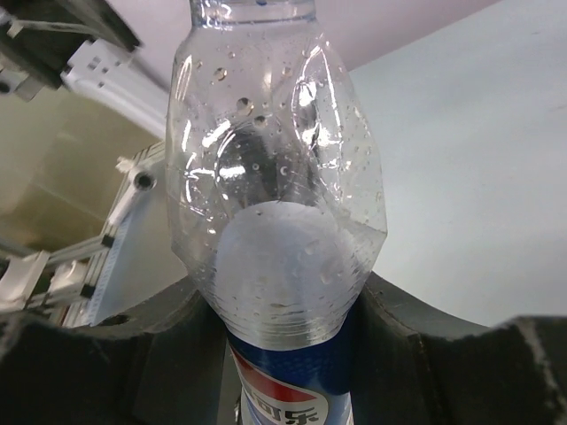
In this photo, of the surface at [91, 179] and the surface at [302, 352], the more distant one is the surface at [91, 179].
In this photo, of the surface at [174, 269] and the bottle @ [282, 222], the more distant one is the surface at [174, 269].
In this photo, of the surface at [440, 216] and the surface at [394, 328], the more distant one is the surface at [440, 216].
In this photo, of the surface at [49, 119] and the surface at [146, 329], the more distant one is the surface at [49, 119].
